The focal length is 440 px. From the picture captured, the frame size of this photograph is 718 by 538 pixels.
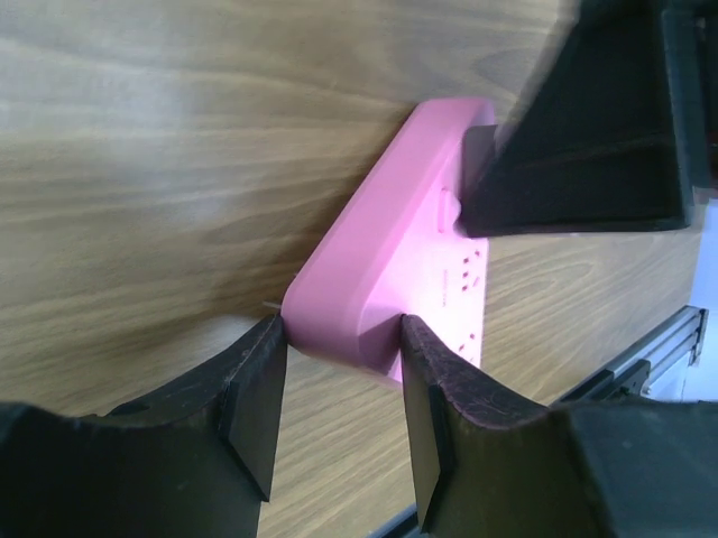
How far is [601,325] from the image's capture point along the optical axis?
41.4cm

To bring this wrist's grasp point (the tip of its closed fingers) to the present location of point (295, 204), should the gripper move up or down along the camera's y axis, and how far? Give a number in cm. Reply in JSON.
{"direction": "up", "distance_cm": 4.4}

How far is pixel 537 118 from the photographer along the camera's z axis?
0.14 meters

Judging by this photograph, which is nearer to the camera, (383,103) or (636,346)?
(383,103)

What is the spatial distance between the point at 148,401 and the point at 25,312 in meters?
0.07

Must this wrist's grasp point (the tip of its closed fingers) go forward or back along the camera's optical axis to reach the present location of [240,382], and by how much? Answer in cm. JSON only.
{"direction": "back", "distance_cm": 5.7}

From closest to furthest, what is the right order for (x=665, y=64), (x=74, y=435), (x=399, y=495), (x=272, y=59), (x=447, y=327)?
1. (x=74, y=435)
2. (x=665, y=64)
3. (x=272, y=59)
4. (x=447, y=327)
5. (x=399, y=495)

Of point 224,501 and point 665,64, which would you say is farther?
point 665,64

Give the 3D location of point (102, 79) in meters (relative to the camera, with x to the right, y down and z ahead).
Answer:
(-0.074, -0.056, 0.124)

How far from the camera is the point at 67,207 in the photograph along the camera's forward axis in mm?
125

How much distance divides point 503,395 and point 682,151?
3.37 inches

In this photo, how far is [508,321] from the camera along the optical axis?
0.981ft

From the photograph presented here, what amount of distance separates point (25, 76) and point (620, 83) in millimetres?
159

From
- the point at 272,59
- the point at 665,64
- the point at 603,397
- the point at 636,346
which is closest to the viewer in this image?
the point at 665,64

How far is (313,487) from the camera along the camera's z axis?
0.21 m

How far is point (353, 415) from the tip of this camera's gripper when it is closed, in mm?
87

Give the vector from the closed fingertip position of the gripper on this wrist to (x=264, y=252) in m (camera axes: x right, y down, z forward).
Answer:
(-0.032, -0.025, 0.020)

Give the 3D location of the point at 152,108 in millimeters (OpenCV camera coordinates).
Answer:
(-65, -51, 134)

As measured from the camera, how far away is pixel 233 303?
165mm

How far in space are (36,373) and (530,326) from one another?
0.29m

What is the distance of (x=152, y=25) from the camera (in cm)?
13.0

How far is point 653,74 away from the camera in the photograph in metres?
0.11

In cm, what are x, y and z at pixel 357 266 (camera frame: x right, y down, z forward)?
(-0.2, -0.3, 14.0)

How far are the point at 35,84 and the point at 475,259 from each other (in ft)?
0.56

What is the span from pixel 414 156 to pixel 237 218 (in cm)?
7.2

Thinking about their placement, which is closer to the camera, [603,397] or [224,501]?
[224,501]

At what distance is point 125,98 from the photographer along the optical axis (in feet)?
0.42
